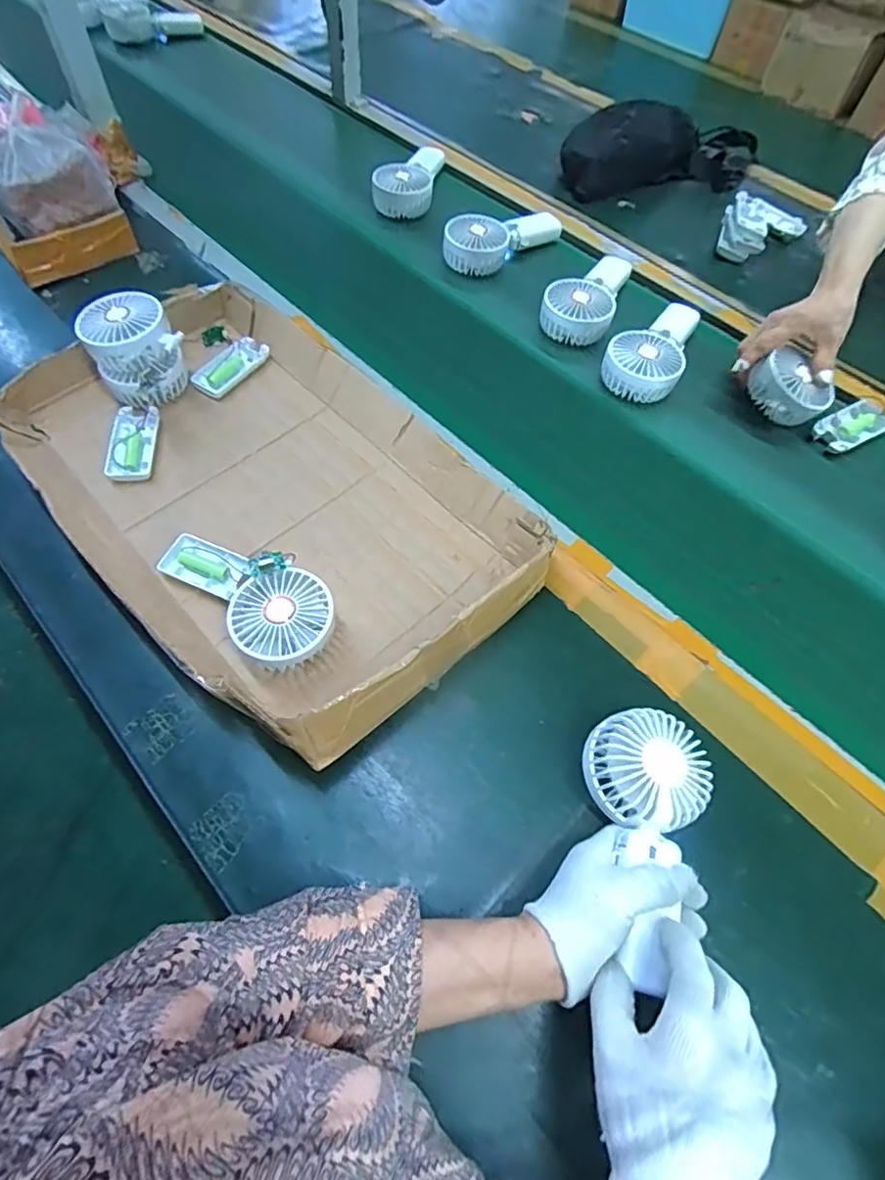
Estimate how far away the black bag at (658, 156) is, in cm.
91.9
